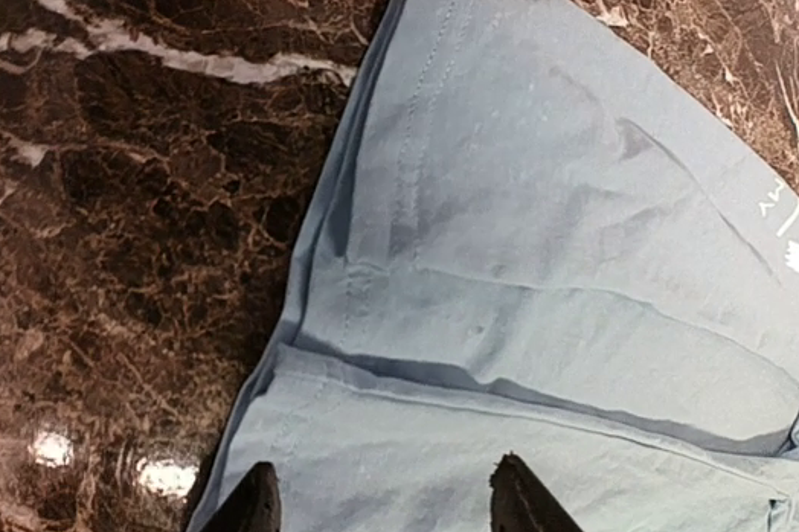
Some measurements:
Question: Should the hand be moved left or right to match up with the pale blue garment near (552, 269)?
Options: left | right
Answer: right

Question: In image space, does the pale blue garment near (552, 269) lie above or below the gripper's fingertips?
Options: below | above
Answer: above

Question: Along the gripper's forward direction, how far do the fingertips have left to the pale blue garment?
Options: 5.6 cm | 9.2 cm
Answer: 9.2 cm

